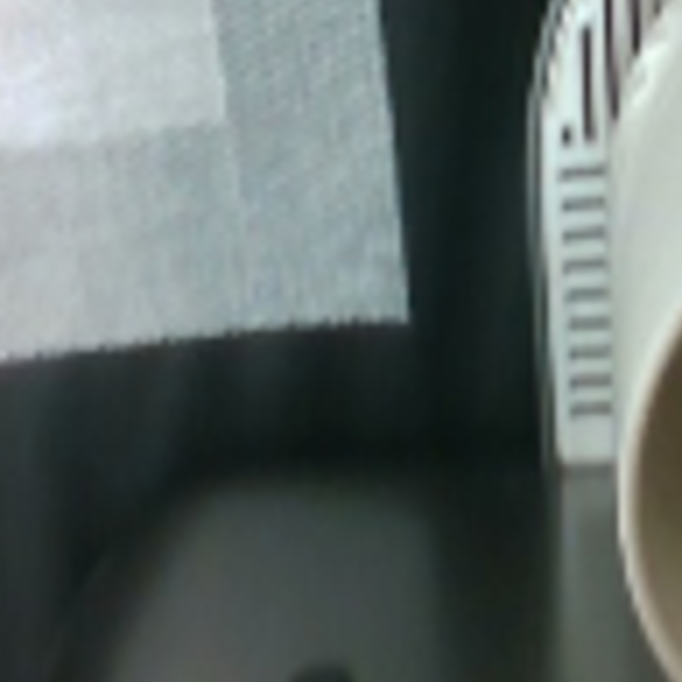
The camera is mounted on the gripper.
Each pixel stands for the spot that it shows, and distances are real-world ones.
A straight line from the spot at 580,341 to the spot at 116,249 would be 12 cm long.
A straight line from the spot at 608,636 to the spot at 228,474 would be 12 cm long.
A straight line from the spot at 87,573 to the spot at 376,17 would be 14 cm long.
